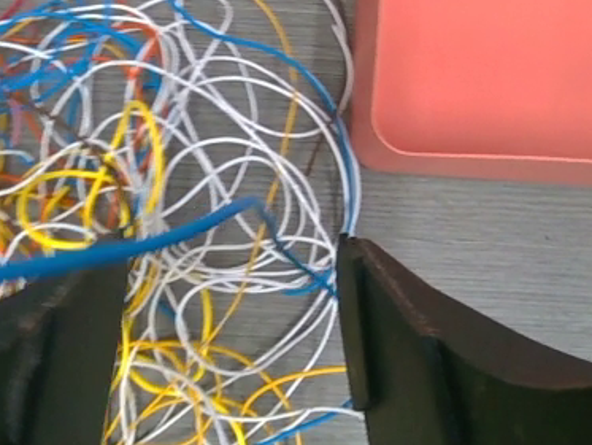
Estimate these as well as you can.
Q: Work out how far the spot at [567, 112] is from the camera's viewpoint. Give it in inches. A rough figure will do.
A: Its depth is about 12in.
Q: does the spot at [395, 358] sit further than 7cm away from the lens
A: Yes.
